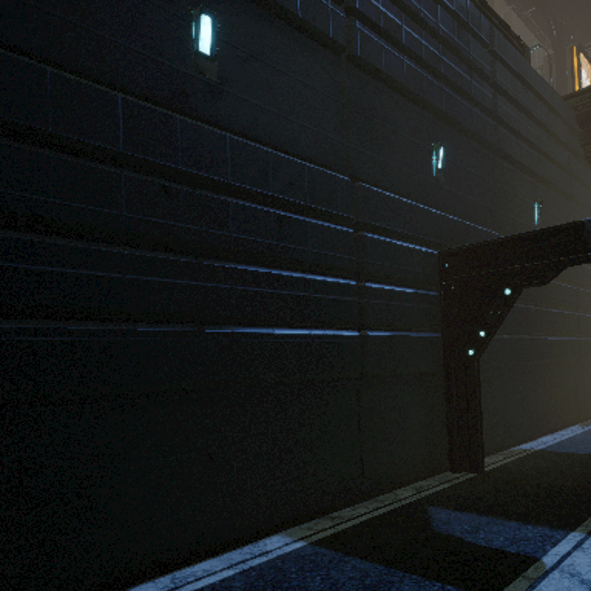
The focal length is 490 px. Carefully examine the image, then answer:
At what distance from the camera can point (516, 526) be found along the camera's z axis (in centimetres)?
652

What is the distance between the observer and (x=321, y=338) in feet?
27.1

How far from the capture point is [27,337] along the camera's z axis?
5504 mm

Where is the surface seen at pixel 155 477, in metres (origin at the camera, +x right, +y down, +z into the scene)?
(-1.75, 2.33, 6.32)

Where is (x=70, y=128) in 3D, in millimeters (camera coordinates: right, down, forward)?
(-2453, -1803, 6158)

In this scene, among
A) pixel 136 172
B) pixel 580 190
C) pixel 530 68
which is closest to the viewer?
pixel 136 172

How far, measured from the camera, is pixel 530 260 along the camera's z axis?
30.5 ft

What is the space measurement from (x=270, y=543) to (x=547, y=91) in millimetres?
17026

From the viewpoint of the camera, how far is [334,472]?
8302 millimetres

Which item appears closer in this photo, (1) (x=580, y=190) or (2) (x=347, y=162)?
(2) (x=347, y=162)

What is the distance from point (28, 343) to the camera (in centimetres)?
550

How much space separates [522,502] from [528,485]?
1.20 metres

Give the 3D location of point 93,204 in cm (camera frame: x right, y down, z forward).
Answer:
(-226, -99, 618)

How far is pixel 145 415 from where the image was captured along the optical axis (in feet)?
20.9

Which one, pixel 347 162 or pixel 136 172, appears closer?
pixel 136 172

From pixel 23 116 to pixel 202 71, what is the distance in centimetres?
275

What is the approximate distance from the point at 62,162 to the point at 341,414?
5523 mm

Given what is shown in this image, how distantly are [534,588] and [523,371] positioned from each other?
10159 millimetres

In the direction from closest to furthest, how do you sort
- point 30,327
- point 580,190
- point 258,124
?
point 30,327, point 258,124, point 580,190

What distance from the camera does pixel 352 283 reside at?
352 inches

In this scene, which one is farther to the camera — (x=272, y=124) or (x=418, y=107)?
(x=418, y=107)

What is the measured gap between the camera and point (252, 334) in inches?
289

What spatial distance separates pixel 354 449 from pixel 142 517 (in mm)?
3909
